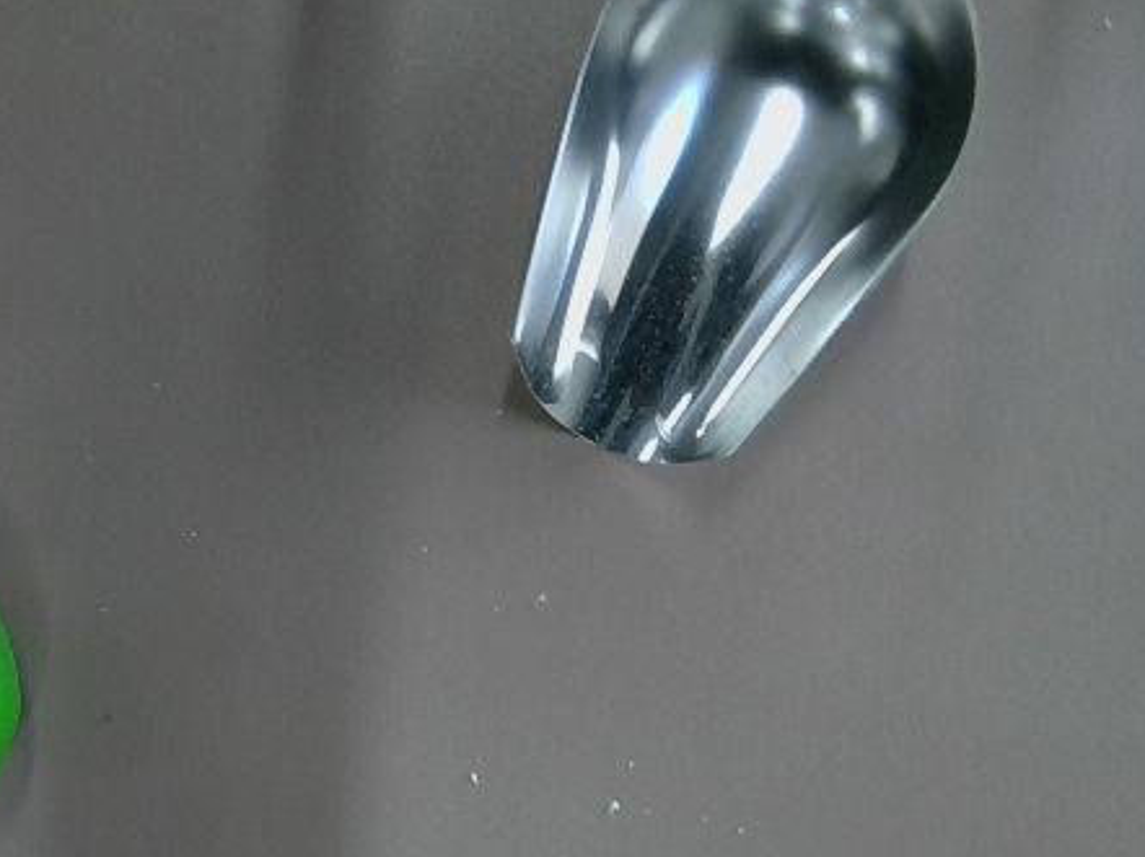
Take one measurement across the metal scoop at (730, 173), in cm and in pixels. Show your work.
Real span ≈ 9.4 cm
Edges: (564, 118), (913, 234)
Span in the image = √((913 - 564)² + (234 - 118)²) = 368 px
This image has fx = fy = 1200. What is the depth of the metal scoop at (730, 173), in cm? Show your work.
Distance = focal length · real span / span in the image = 1200 · 9.4 / 368 = 30.7 cm
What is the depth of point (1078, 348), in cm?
33.5
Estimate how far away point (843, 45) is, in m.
0.306
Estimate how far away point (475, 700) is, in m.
0.342
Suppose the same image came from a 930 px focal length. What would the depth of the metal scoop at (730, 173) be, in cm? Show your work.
Distance = focal length · real span / span in the image = 930 · 9.4 / 368 = 23.8 cm
